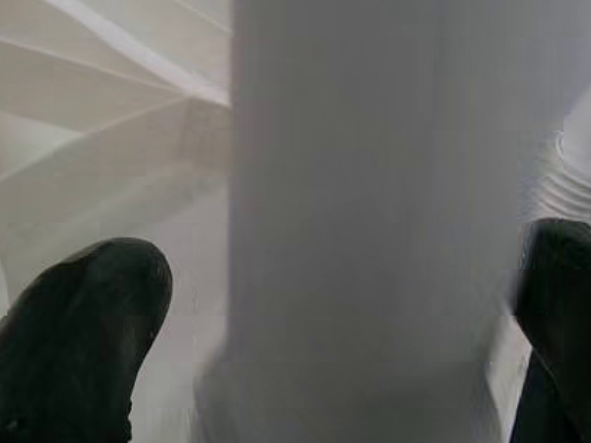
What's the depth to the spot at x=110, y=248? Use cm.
Looks like 8.9 centimetres.
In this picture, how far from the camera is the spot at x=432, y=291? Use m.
Estimated at 0.074 metres.
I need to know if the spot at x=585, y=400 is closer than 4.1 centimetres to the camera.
No
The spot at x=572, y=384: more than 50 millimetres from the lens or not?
Yes
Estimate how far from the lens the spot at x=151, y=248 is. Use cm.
Maybe 9.3 centimetres.
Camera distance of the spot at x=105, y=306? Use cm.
7.7 centimetres from the camera.
